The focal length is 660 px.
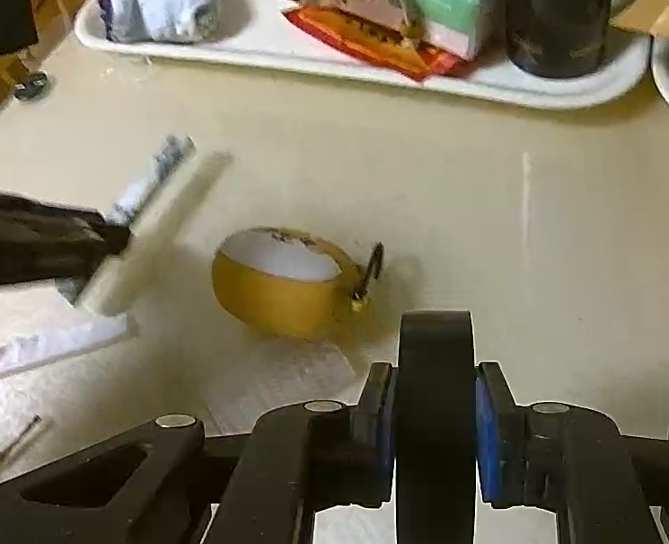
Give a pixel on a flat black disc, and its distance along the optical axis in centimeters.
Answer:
(436, 404), 10.9 centimeters

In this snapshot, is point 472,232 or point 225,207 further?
point 225,207

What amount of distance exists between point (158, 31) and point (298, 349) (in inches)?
10.48

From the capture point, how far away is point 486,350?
0.30 meters

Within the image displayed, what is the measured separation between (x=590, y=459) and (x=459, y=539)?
0.04m

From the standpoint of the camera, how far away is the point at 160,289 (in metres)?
0.36

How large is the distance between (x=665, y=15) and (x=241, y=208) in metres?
0.25

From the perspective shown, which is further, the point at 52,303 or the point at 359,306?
the point at 52,303

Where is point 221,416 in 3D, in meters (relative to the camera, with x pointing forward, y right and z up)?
(0.308, -0.054, -0.067)

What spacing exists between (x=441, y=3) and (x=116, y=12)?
23.2 centimetres

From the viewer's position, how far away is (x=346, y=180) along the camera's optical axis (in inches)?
14.66

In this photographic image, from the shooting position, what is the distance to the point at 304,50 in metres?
0.43

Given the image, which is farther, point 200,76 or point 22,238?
point 200,76

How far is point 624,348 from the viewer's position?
0.942ft

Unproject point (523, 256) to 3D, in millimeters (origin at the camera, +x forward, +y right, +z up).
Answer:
(325, 93, 7)

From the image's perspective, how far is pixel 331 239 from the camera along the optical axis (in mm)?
353

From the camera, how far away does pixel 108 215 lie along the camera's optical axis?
14.37 inches

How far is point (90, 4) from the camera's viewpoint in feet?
1.65
